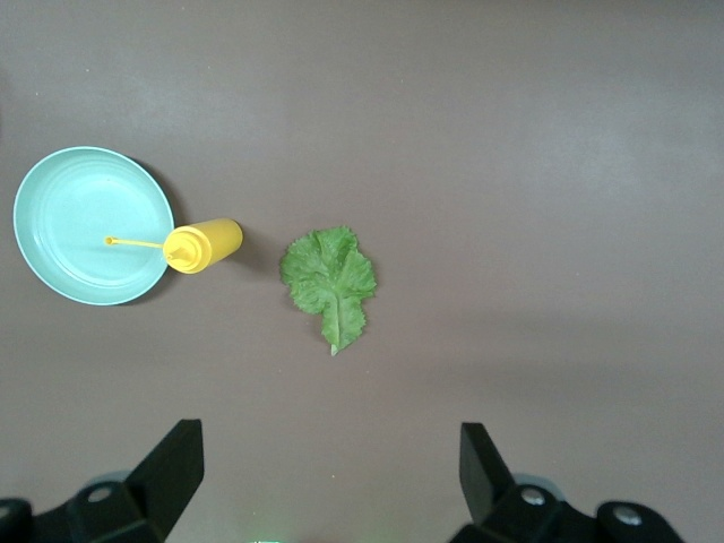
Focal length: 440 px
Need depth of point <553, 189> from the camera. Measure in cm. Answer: I'd say 56.8 centimeters.
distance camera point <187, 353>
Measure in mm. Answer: Close to 602 millimeters.
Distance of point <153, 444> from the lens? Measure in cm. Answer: Approximately 62.6 centimeters.
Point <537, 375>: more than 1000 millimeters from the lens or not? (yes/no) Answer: no
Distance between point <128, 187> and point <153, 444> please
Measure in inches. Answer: Around 14.3 inches, point to point.
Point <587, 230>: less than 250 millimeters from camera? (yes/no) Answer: no
